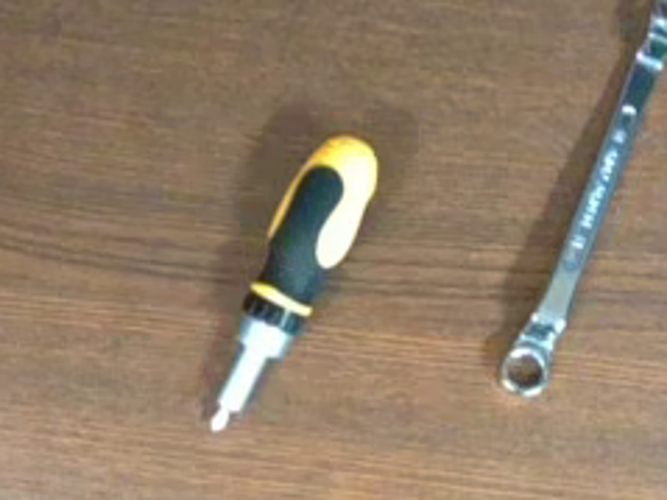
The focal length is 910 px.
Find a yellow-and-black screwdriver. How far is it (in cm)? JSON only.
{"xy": [325, 199], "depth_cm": 32.6}
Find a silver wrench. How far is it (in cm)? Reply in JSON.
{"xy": [531, 356], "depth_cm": 35.0}
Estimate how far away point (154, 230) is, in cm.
35.8
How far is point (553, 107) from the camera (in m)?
0.357
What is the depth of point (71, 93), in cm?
36.3
